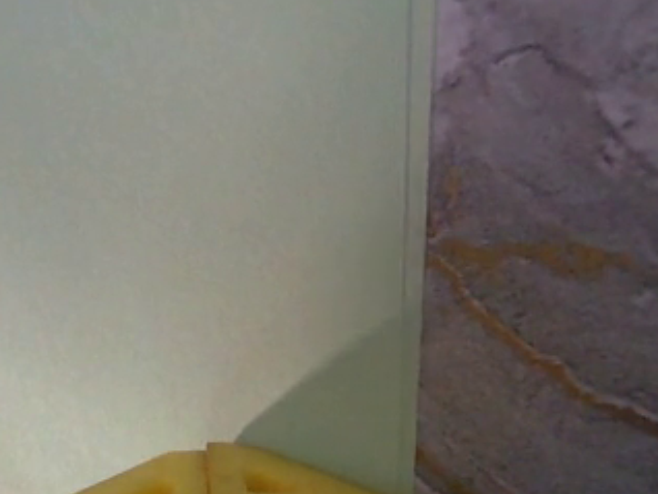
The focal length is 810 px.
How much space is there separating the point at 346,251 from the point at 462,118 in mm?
17

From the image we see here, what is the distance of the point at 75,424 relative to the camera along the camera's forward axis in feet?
0.352

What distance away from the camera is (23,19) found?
0.089 m

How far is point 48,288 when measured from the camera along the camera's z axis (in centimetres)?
10.1

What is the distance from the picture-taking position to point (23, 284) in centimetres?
10.4

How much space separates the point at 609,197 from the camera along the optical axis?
64 millimetres

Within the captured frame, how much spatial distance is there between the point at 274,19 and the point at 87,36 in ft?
0.080

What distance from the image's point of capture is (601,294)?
6.7cm

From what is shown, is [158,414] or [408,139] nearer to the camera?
[408,139]

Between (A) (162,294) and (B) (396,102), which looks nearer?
(B) (396,102)

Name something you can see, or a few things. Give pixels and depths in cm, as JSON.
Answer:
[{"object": "flat paper", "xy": [100, 58], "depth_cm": 8.5}]

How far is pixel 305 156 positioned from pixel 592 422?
3.3 centimetres

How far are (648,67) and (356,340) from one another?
0.117 feet

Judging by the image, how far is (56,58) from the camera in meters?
0.088

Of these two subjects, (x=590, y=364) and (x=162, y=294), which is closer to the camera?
(x=590, y=364)

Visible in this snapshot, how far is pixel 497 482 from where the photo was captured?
0.077 meters

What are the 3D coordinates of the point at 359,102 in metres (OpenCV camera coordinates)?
(0.002, -0.013, 0.072)

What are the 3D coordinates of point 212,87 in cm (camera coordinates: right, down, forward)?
(-1.2, -1.6, 7.9)
